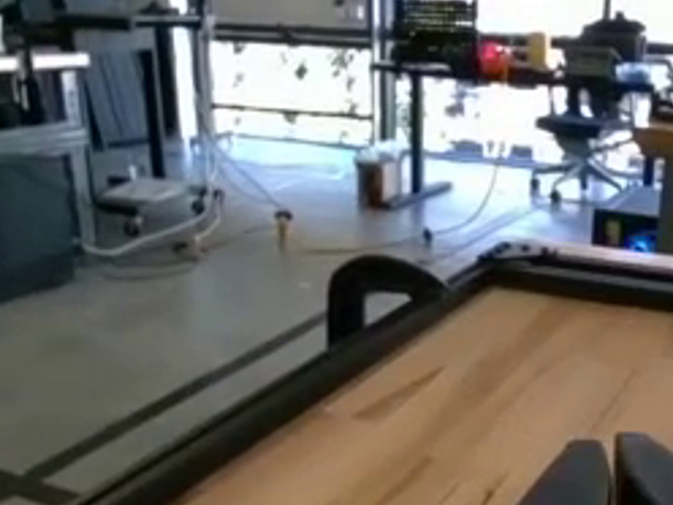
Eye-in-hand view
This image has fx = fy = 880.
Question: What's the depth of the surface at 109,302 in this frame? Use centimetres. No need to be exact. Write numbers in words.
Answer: three hundred forty-six centimetres

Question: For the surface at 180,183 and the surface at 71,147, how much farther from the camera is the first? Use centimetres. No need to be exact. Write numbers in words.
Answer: sixty-five centimetres

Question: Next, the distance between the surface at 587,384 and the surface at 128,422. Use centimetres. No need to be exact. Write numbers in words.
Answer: two hundred four centimetres

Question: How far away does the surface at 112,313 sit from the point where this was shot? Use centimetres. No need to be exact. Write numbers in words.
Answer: three hundred thirty-six centimetres

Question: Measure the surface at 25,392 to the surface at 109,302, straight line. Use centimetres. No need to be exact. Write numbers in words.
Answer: seventy-eight centimetres

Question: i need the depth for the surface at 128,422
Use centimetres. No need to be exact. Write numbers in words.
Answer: two hundred forty-seven centimetres

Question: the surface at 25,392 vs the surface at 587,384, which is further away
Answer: the surface at 25,392

